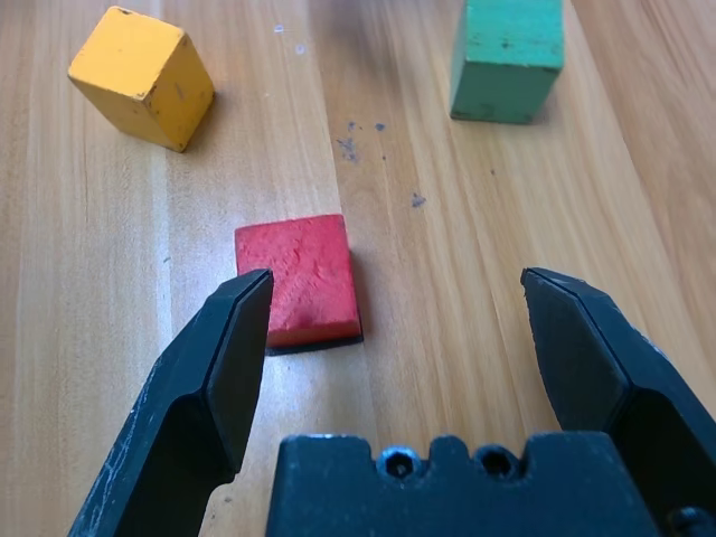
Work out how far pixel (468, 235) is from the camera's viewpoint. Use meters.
It's 0.196 meters away.
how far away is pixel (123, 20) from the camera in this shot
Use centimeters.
I'd estimate 18.5 centimeters.
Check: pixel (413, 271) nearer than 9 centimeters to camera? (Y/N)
N
